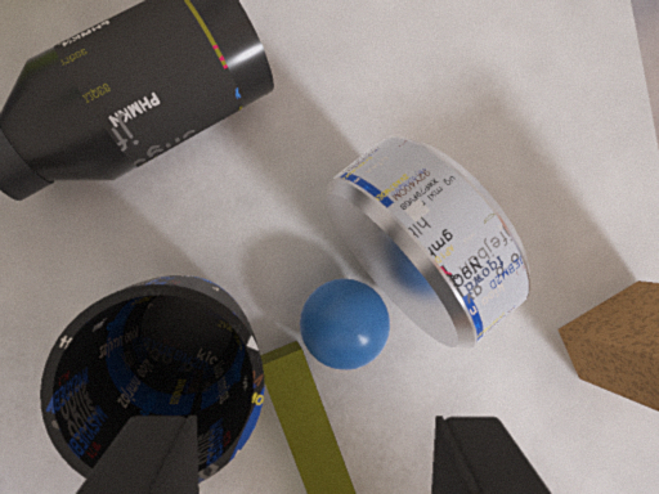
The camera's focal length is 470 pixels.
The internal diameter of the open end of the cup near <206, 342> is 2 in.
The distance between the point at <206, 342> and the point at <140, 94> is 4 in.
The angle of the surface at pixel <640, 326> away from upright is 0 deg.
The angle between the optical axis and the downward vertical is 12 deg.
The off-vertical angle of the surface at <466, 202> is 72 deg.
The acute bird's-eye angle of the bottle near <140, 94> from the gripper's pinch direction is 32 deg.
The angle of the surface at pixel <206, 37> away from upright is 80 deg.
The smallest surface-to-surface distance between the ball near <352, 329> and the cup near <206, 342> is 1 in.
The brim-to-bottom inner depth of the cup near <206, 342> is 3 in.
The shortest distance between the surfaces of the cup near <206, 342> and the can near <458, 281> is 2 in.
